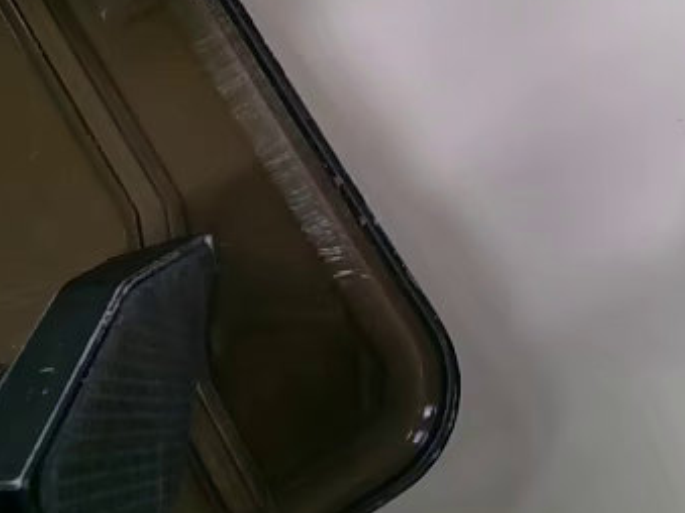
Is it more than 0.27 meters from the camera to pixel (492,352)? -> nope
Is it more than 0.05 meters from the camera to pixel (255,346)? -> yep
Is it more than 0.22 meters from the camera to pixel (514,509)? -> nope
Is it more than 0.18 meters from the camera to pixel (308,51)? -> nope
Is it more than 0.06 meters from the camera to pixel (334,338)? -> yep
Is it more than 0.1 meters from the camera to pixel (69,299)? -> nope
